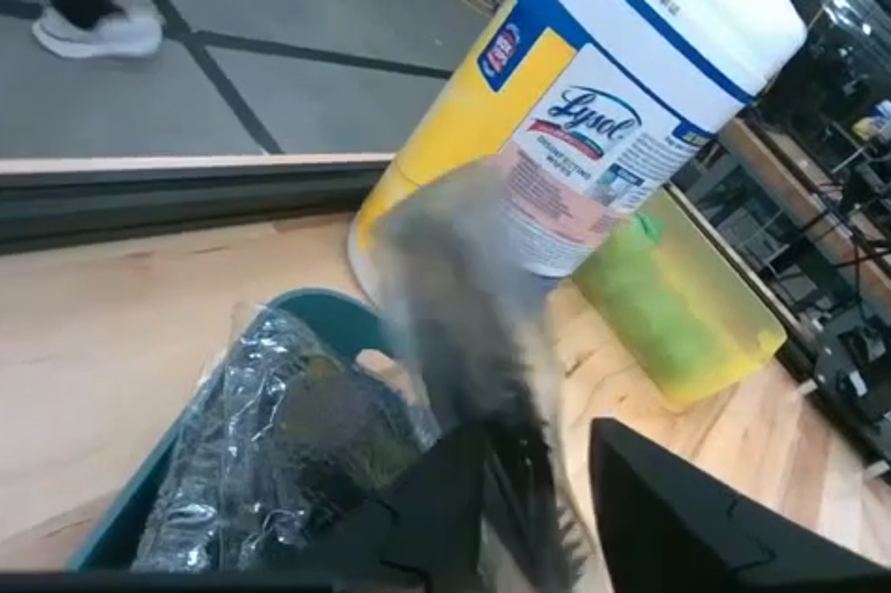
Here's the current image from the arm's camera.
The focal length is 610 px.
(1) how far is the yellow container located at (696, 327) off the gripper centerline, left or right? Reply in plain English.
Solution: With respect to the gripper tips, the lateral displacement of the yellow container located at (696, 327) is 13.7 centimetres to the right.
(2) How much does the wrist need to advance for the fingertips to be even with the yellow container located at (696, 327)? Reply in plain English.
Solution: The remaining forward travel before the fingers are even with the yellow container located at (696, 327) is 30.5 centimetres.
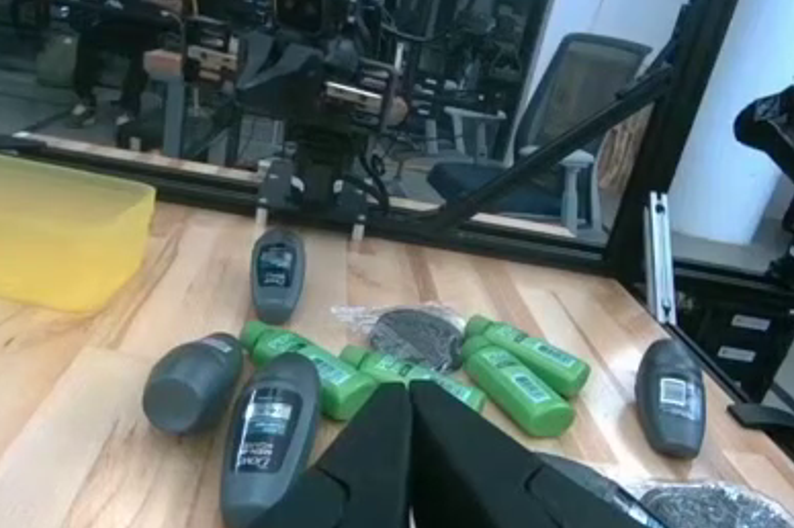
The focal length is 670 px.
(3) how far is the bright green mini bottle located at (563, 371) off the gripper centerline, left or right? Reply in plain English.
Solution: With respect to the gripper tips, the lateral displacement of the bright green mini bottle located at (563, 371) is 14.3 centimetres to the right.
(4) How much does the wrist need to advance for the fingertips to be even with the yellow container located at (13, 228)? Reply in plain English.
Solution: The remaining forward travel before the fingers are even with the yellow container located at (13, 228) is 33.6 centimetres.
